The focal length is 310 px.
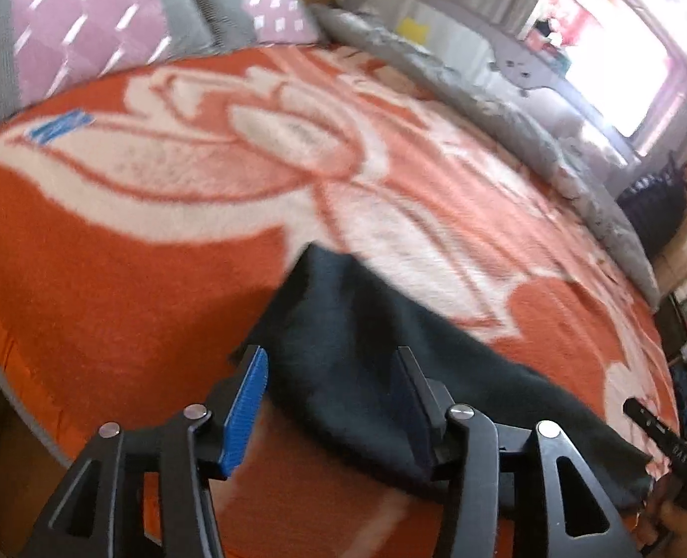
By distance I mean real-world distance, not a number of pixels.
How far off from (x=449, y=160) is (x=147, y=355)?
63.6 centimetres

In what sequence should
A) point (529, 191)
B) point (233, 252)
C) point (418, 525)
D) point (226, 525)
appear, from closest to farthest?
point (226, 525)
point (418, 525)
point (233, 252)
point (529, 191)

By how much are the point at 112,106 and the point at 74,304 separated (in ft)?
1.12

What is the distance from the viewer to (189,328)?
0.660ft

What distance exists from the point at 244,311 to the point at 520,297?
392 mm

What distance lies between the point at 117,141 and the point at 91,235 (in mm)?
162

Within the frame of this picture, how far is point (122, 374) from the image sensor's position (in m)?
0.16

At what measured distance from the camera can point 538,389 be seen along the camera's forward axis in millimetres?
251

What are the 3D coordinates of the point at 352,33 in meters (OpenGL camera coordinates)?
(0.050, 0.920, -0.881)

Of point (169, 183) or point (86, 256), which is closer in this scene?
point (86, 256)

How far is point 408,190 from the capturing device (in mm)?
448

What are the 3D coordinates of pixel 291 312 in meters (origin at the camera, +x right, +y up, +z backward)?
(-0.037, -0.024, -0.218)

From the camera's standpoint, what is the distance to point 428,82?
33.41 inches

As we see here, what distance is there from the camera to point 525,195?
717mm

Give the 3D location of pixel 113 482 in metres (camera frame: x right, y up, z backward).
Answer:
(-0.052, -0.047, -0.043)

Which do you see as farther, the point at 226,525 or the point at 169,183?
the point at 169,183

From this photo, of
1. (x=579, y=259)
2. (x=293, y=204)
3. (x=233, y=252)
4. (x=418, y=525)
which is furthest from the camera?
(x=579, y=259)

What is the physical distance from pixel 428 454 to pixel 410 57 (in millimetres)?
1170

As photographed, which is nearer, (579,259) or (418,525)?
(418,525)

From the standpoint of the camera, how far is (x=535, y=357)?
348 millimetres

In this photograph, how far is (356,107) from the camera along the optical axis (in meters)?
0.58

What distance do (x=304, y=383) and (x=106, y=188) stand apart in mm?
270

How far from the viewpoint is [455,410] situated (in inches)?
2.97
